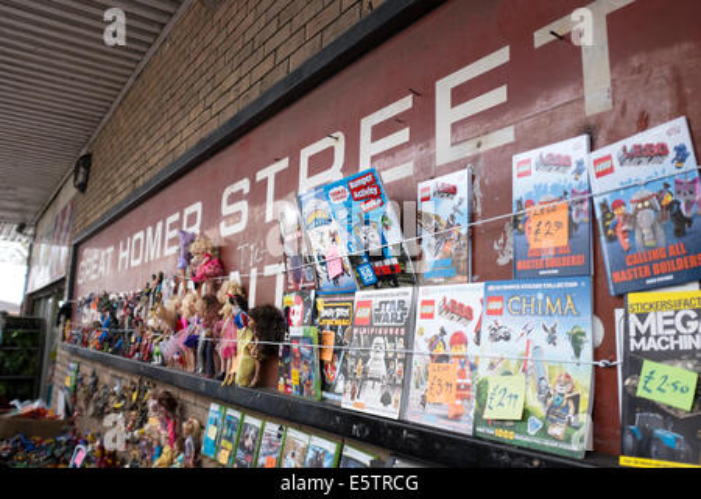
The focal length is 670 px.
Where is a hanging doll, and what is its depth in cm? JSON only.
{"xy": [231, 326], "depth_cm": 202.5}
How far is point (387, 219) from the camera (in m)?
1.42
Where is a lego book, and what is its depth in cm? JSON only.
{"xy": [536, 365], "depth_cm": 112.6}
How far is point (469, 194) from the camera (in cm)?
129.8
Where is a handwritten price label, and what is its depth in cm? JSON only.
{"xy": [667, 385], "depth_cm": 97.1}
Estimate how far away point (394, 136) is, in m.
1.53
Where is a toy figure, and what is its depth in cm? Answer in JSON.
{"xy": [257, 342], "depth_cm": 183.5}
